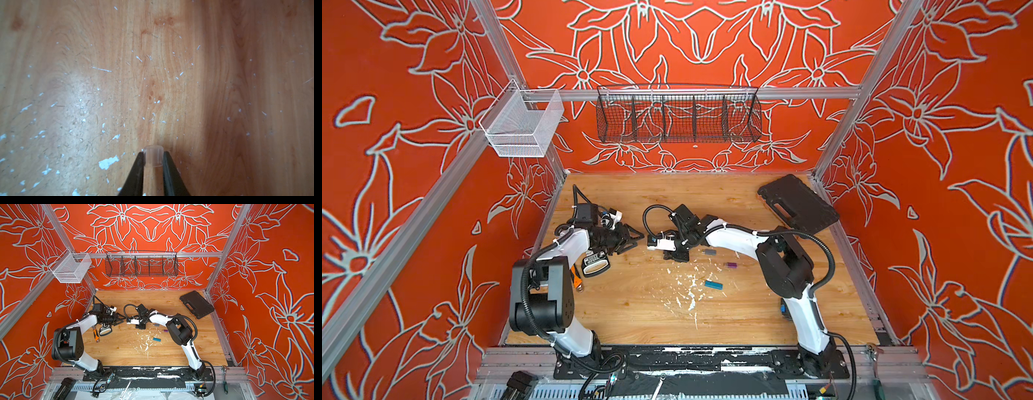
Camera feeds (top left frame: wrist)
What's the z-distance of the spot at (65,143) from the camera? Use a full sentence.
In camera coordinates, the spot at (65,143) has a depth of 114 mm.
How much distance separates the camera from the spot at (95,177)? Use a full sentence.
The z-distance from the camera to the spot at (95,177) is 112 mm.
Depth-wise, the spot at (37,139) or the spot at (259,127): which comes first? Use a full sentence.
Measured from the camera, the closer of the spot at (37,139) and the spot at (259,127) is the spot at (37,139).
